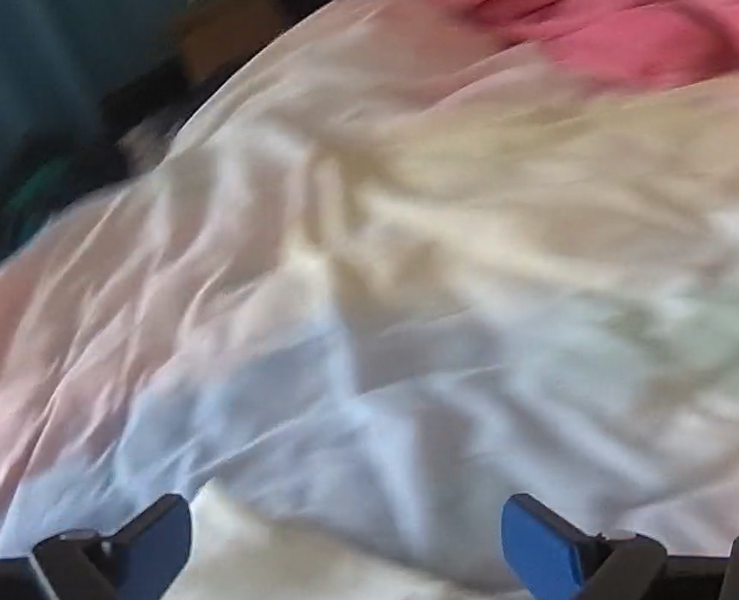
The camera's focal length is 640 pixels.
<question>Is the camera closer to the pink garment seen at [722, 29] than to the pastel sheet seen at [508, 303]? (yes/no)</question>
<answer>No</answer>
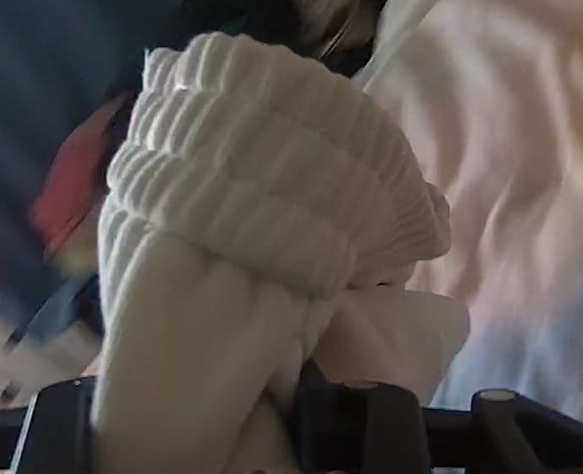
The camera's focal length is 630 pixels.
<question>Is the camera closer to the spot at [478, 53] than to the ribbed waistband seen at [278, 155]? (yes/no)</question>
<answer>No</answer>
